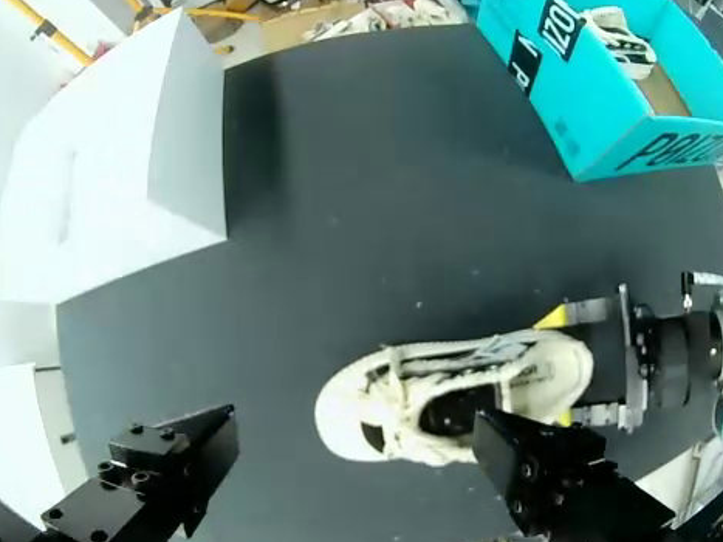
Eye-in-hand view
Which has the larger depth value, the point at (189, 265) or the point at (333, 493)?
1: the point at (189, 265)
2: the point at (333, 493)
1
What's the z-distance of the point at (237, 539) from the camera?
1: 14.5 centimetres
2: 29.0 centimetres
2
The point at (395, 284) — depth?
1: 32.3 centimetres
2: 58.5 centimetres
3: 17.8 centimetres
1
